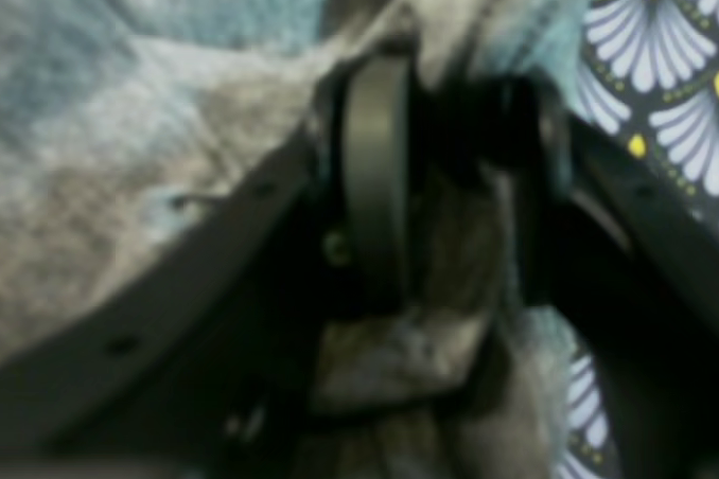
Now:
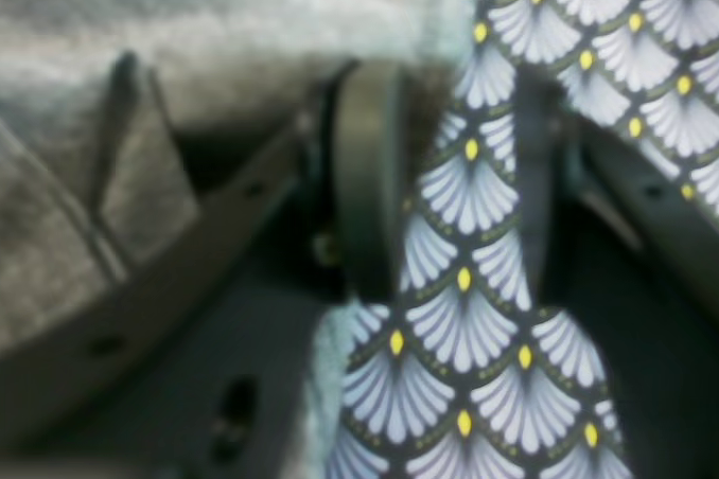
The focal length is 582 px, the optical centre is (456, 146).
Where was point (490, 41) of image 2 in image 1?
out of view
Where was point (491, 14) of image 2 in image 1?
out of view
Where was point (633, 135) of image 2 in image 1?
out of view
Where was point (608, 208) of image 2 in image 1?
on the gripper
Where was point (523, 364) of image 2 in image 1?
out of view
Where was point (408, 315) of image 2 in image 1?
hidden
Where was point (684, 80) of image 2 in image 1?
out of view
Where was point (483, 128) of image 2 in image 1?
out of view
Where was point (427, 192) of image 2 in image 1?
[667, 136]
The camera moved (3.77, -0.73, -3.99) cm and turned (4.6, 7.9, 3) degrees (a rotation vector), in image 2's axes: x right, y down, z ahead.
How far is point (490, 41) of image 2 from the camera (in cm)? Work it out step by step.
In image 1: out of view, so can't triangulate
Depth: about 19.1 cm
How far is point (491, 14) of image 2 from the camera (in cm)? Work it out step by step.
In image 1: out of view, so can't triangulate
Depth: about 19.4 cm
